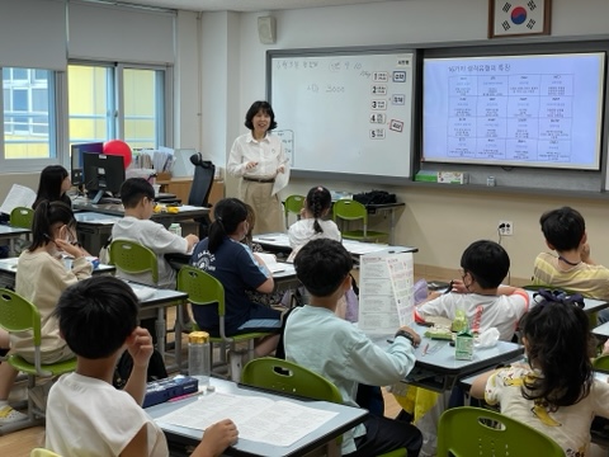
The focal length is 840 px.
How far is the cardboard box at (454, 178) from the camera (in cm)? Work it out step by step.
Edges: (437, 176), (468, 178)
Real size across the view: about 30.1 cm
Size in the image = sqrt((468 - 437)^2 + (178 - 176)^2) = 31 px
Depth = focal length * real size / size in the image = 840 * 30.1 / 31 = 815.6 cm
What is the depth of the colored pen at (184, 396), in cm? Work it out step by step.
Edges: (169, 401), (205, 391)
Real size across the view: about 11.5 cm
Size in the image = sqrt((205 - 169)^2 + (401 - 391)^2) = 37 px
Depth = focal length * real size / size in the image = 840 * 11.5 / 37 = 261.1 cm
